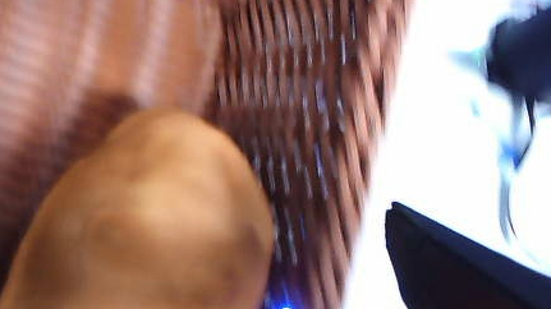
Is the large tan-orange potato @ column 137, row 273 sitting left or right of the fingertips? I'd say left.
